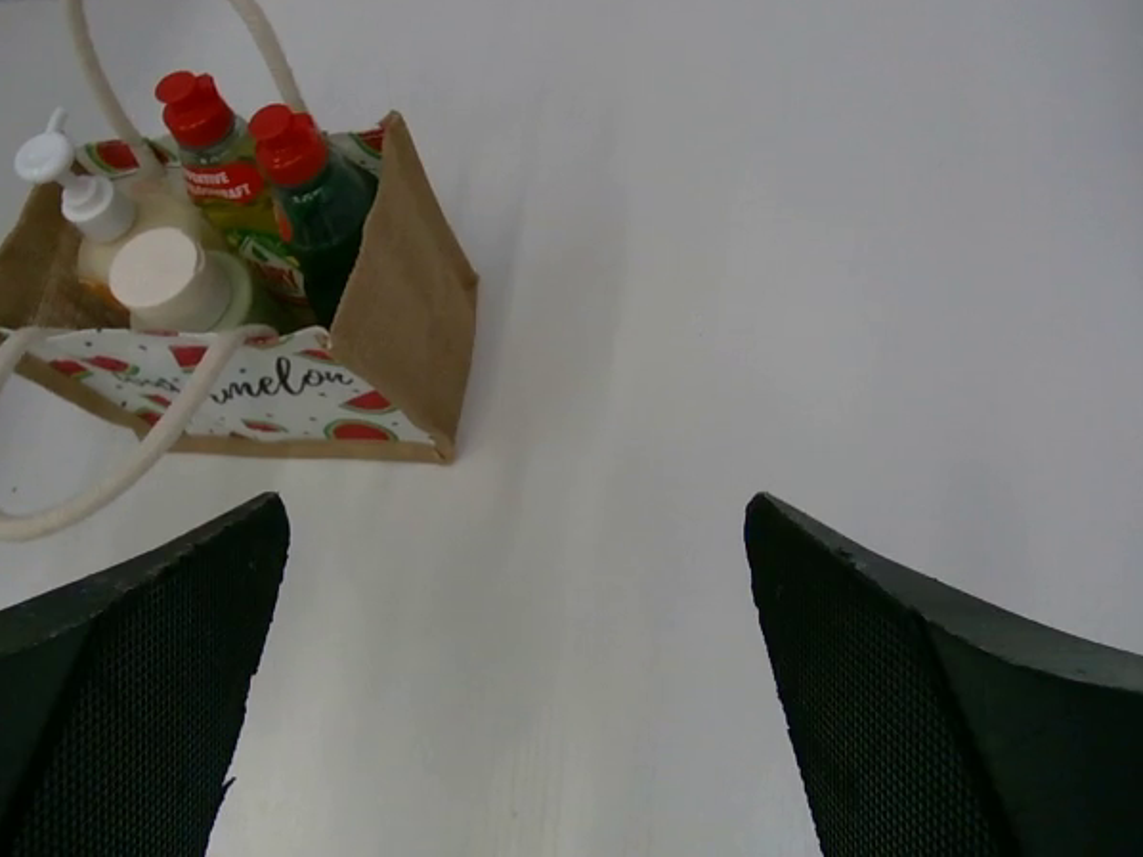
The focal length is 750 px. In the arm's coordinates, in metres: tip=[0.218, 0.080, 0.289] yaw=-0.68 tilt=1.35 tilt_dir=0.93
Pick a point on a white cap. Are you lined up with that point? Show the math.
White cap: at (96, 207)
Going straight down, the gripper lands at: (618, 679)
Gap right in the picture ≈ -0.255 m
Gap up in the picture ≈ 0.225 m
Picture right, in the arm's axes = (cos(yaw), sin(yaw)) = (cos(-0.68), sin(-0.68)) = (0.778, -0.629)
Picture up, in the arm's axes = (-sin(yaw), cos(yaw)) = (0.629, 0.778)
Move = gap right × picture right + gap up × picture up = -0.255 × (0.778, -0.629) + 0.225 × (0.629, 0.778) = (-0.057, 0.335) m
New position = tip + move = (0.218, 0.080) + (-0.057, 0.335) = (0.161, 0.415) m
Distance to move = √((-0.057)² + 0.335²) = 0.340 m
Lined up (within 0.02 m)? 0.340 ≥ 0.02, so no
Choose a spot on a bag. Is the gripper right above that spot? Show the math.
Bag: at (371, 387)
Going straight down, the gripper lands at: (618, 679)
Gap right in the picture ≈ -0.117 m
Gap up in the picture ≈ 0.138 m
Picture right, in the arm's axes = (cos(yaw), sin(yaw)) = (cos(-0.68), sin(-0.68)) = (0.778, -0.629)
Picture up, in the arm's axes = (-sin(yaw), cos(yaw)) = (0.629, 0.778)
Move = gap right × picture right + gap up × picture up = -0.117 × (0.778, -0.629) + 0.138 × (0.629, 0.778) = (-0.004, 0.181) m
New position = tip + move = (0.218, 0.080) + (-0.004, 0.181) = (0.214, 0.261) m
Distance to move = √((-0.004)² + 0.181²) = 0.181 m
Lined up (within 0.02 m)? 0.181 ≥ 0.02, so no
